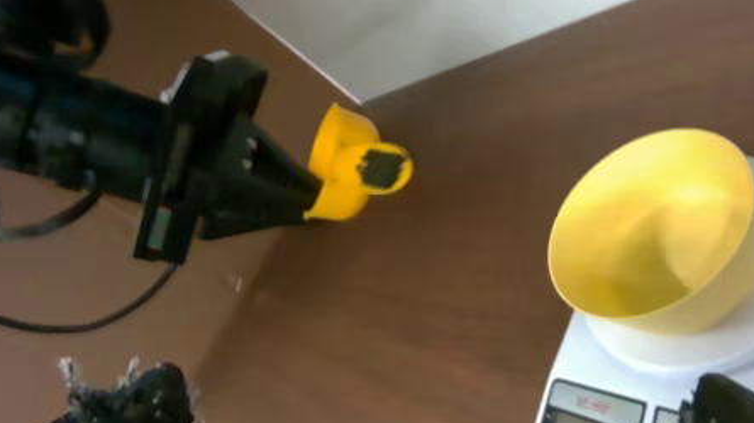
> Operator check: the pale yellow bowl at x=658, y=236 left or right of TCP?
right
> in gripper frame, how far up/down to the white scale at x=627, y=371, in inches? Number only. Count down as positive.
6.1
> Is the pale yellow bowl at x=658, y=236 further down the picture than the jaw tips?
no
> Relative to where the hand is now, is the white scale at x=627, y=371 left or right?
right
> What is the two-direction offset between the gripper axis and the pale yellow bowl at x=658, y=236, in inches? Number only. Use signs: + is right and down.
(5.1, 3.6)
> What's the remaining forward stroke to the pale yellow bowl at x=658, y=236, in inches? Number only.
8.8
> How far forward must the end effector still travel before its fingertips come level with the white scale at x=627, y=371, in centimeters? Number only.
17.6
